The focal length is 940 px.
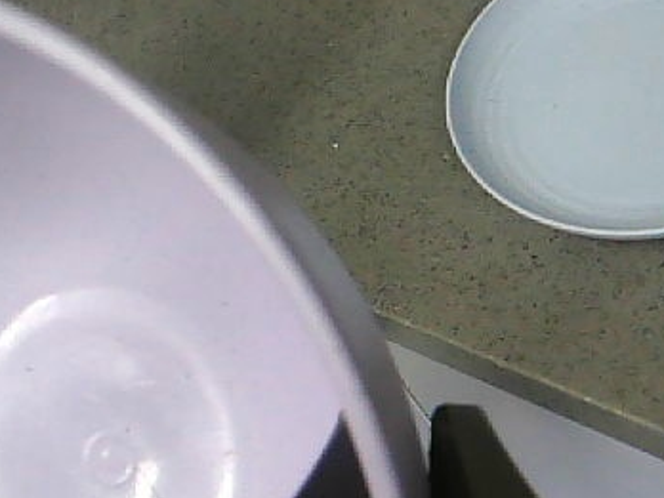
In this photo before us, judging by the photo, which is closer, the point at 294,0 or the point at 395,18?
the point at 395,18

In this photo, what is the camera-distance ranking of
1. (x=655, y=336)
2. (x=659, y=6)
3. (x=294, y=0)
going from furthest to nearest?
(x=294, y=0)
(x=659, y=6)
(x=655, y=336)

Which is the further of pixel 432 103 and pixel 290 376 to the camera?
pixel 432 103

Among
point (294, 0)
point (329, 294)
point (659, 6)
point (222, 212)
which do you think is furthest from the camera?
point (294, 0)

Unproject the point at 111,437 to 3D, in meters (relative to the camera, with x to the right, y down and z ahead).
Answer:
(-0.037, 0.033, 0.167)

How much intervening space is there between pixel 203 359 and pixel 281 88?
51.6 centimetres

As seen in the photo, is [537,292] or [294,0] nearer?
[537,292]

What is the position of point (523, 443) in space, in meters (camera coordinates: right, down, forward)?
(0.127, 0.130, 0.617)

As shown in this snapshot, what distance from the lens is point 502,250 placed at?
517 mm

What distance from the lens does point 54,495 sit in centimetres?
17.0

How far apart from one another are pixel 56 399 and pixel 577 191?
1.276 feet

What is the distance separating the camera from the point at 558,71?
560 millimetres

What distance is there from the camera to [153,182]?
13.9 centimetres

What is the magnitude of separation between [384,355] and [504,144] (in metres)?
0.454

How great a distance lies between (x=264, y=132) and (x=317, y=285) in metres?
0.550

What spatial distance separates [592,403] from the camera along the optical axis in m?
0.453

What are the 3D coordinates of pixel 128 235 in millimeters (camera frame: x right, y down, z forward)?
(-32, -2, 151)

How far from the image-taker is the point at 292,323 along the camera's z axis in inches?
5.39

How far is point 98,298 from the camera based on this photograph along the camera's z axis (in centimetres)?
16.3

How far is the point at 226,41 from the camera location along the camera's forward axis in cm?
70.6

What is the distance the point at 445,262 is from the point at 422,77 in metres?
0.148

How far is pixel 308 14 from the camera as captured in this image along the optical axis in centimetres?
68.9

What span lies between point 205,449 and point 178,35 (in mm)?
611
